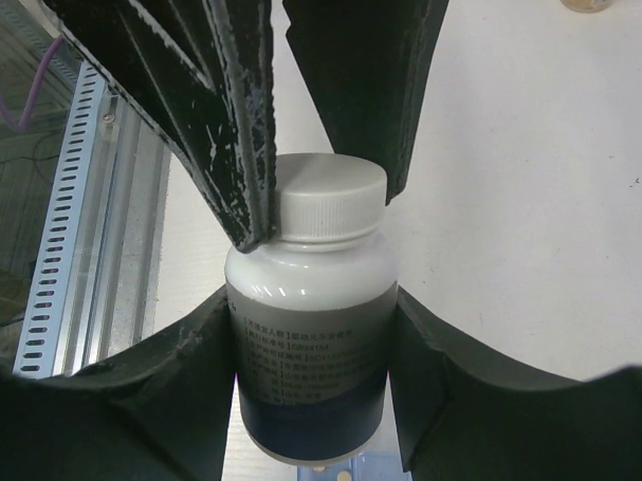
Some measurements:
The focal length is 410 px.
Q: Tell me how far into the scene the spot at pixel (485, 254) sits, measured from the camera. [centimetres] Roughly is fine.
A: 33 centimetres
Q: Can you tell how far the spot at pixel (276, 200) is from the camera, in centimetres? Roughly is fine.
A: 10 centimetres
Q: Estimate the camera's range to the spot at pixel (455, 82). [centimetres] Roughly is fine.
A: 39 centimetres
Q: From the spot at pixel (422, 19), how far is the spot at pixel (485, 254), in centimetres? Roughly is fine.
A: 26 centimetres
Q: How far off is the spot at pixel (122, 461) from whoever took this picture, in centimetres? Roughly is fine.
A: 6 centimetres
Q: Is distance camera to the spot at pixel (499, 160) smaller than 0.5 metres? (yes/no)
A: Yes
